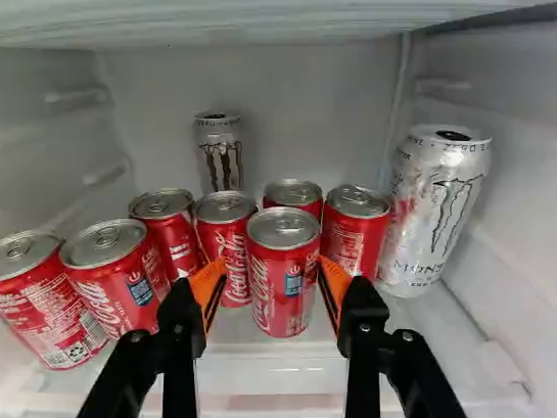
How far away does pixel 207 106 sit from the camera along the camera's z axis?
0.33m

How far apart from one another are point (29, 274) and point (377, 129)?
0.39m

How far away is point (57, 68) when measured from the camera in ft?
0.78

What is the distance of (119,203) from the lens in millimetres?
315

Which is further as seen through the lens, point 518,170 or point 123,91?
point 123,91

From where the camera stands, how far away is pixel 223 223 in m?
0.19

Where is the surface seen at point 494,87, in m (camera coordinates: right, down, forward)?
(0.169, -0.095, 0.200)

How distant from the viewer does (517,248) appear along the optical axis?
18.1 cm

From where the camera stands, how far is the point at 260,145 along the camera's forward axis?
35.8 cm

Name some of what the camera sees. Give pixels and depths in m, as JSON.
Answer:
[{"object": "tall white can", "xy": [435, 207], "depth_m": 0.194}, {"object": "red can", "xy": [282, 289], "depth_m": 0.174}]

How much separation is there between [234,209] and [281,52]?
0.744ft

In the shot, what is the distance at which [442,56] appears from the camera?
0.855 ft

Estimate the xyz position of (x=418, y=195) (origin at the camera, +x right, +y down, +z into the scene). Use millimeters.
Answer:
(110, -10, 197)

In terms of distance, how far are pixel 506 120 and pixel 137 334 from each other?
0.927 feet

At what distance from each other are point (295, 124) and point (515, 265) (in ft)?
0.90

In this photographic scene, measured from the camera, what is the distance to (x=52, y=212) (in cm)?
21.6

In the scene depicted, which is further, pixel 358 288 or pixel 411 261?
pixel 411 261

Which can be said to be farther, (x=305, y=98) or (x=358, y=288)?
(x=305, y=98)
